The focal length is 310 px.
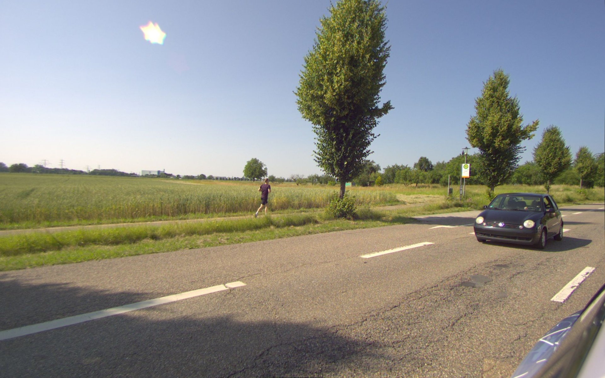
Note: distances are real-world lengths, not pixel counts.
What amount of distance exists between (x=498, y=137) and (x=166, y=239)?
89.4 feet

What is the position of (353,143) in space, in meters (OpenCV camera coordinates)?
(2.43, -1.78, 13.89)

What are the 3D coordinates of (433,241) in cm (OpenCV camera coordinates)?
(382, 152, 888)

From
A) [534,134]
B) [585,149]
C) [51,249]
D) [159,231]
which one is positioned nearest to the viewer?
[51,249]

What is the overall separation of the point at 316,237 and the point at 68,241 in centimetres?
673

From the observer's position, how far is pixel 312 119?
46.7 ft

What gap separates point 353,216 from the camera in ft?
48.7

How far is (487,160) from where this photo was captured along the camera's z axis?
1064 inches

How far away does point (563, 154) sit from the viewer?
39.5 metres

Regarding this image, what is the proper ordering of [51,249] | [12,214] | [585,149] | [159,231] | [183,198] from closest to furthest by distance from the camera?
[51,249], [159,231], [12,214], [183,198], [585,149]

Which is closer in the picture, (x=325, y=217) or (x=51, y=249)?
(x=51, y=249)

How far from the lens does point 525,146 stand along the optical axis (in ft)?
86.5

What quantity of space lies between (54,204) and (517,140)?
3143 cm

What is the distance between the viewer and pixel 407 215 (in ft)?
56.1

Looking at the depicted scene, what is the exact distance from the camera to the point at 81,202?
12.9 m

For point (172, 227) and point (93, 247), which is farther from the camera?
point (172, 227)

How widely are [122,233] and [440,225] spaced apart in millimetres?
11750

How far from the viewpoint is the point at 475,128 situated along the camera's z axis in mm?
26879

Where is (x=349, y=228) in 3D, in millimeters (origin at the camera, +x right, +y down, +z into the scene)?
(1920, 1536, 11671)

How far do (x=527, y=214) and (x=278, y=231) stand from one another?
23.3 feet

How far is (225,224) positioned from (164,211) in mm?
5312

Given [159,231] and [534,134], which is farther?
[534,134]

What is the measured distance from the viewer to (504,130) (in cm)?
2533
